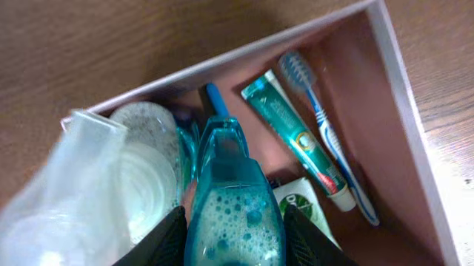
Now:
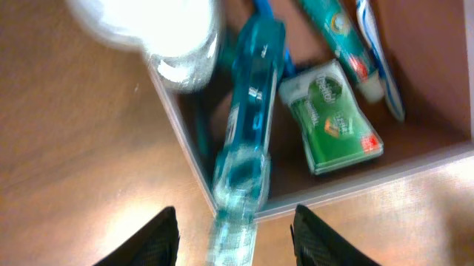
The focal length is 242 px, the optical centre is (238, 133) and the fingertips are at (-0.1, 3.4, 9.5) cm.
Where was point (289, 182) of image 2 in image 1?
out of view
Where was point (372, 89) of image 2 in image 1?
[343, 200]
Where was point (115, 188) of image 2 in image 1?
out of view
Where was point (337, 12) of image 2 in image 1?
[301, 131]
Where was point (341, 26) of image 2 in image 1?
[306, 143]
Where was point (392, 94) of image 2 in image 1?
[363, 202]
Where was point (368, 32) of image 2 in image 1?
[332, 146]
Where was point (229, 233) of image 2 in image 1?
out of view
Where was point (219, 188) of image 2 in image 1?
out of view
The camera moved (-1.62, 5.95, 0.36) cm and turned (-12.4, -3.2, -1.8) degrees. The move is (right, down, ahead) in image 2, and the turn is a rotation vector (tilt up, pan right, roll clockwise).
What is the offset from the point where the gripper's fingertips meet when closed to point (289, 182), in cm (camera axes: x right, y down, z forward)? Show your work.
Same point in image 1: out of view, so can't triangulate
Estimated depth ≈ 21.8 cm
Right of the camera = (x − centre x) × depth ÷ focal length = (289 − 238) × 21.8 ÷ 242 = 4.6 cm
Down from the camera = (y − centre y) × depth ÷ focal length = (182 − 133) × 21.8 ÷ 242 = 4.4 cm
From the fingertips = (right, down, depth) − fingertips = (4.6, 4.4, 21.8) − (-0.1, 3.4, 9.5) = (4.7, 1.0, 12.3) cm
Between the fingers? no
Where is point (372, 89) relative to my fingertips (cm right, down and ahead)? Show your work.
Same point in image 1: (343, 200)
Lens distortion: small
With the camera's turn undone = (343, 200) rotated by (12.4, 3.2, 1.8) degrees = (354, 150)
Shift in y = 150 − 89 = 61 px
Pixels from centre = 150 − 133 = 17 px
Depth = (focal length × move down − pixels from centre × move ahead) ÷ shift = (242 × 5.95 − 17 × 0.36) ÷ 61 = (1439.9 − 6.12) ÷ 61 = 1433.78 ÷ 61 = 23.5 cm
Right of the camera ≈ 13.2 cm
Down from the camera ≈ -4.2 cm
From the fingertips = (right, down, depth) − fingertips = (13.2, -4.2, 23.5) − (-0.1, 3.4, 9.5) = (13.3, -7.6, 14.0) cm
Between the fingers? no
